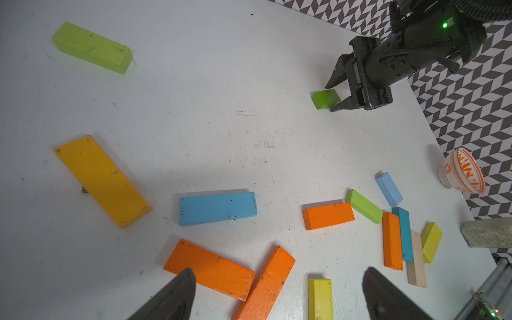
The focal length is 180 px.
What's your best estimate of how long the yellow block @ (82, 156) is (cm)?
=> 9.8
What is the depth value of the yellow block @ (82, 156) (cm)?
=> 17.6
